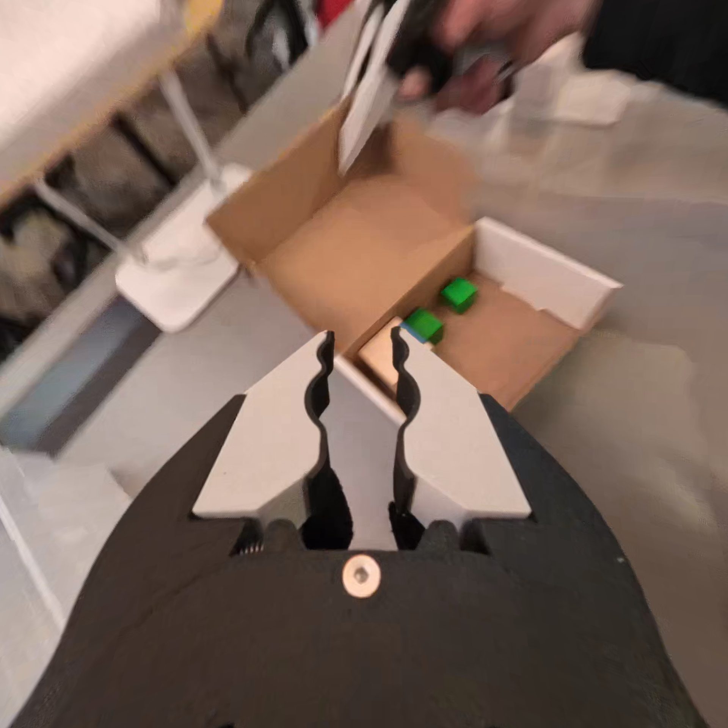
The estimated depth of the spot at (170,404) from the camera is 30.1 cm.
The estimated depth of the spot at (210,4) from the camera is 25.1 cm.
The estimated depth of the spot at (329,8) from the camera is 196.0 cm.
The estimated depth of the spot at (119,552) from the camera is 5.6 cm.
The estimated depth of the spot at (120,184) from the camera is 204.6 cm.
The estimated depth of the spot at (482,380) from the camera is 23.6 cm.
